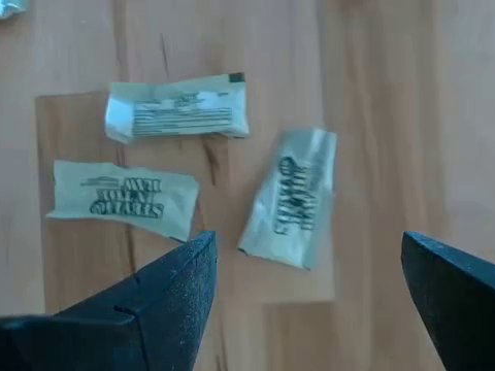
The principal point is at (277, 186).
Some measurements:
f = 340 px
> Report the 3D vector pointing from the gripper's fingertips to the thin packet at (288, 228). Axes: x forward, y left, z up. Units: cm.
[3.8, 0.8, 0.0]
> from the fingertips to the pale green sachet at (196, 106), what's the x, y, z offset in cm? axes are x forward, y left, z up.
[3.7, 4.8, 5.3]
